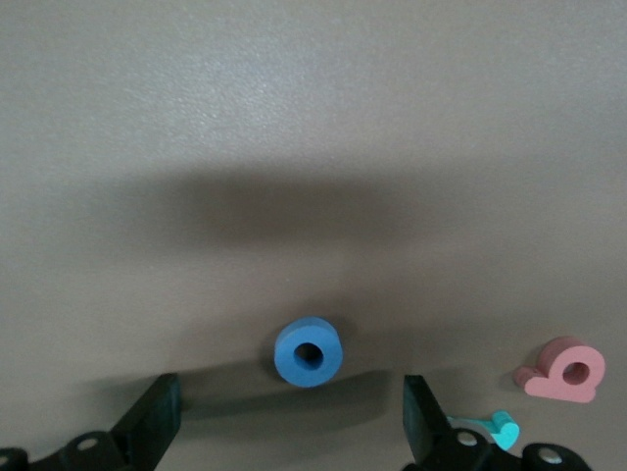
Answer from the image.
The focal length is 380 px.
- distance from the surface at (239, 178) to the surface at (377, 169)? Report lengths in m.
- 0.048m.
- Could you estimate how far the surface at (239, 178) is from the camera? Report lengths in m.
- 0.128m.
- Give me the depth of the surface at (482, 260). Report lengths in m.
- 0.144m.
